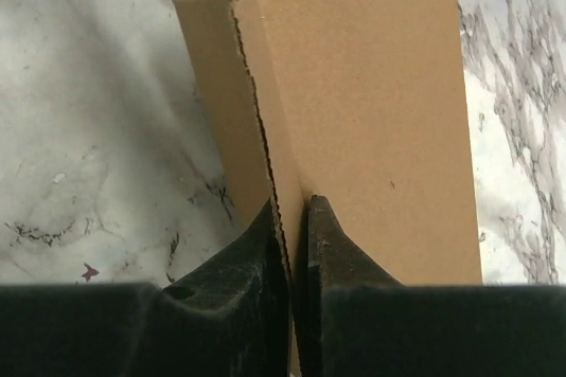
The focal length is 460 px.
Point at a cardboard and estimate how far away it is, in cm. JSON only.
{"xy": [323, 34], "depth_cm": 13.4}
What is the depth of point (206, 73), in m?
0.175
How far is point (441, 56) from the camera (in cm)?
17.1
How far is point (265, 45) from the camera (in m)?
0.120
